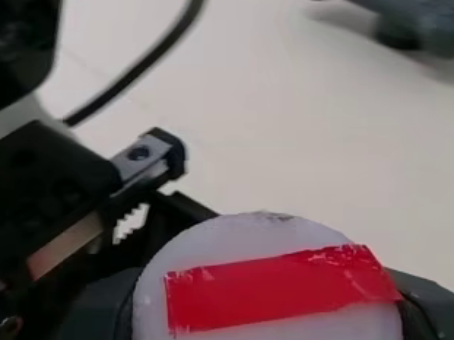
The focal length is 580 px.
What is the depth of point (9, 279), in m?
0.123
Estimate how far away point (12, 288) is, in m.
0.124
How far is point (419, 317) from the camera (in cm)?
7.6
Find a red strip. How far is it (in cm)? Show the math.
Pixel: (213, 296)
Edges: (166, 304), (384, 270)
Size in the image = √((384 - 166)² + (304 - 270)²) = 221 px
Physical size ≈ 3.1 cm
Distance from the camera = focal length × physical size / size in the image = 580 × 3.1 / 221 = 8.1 cm
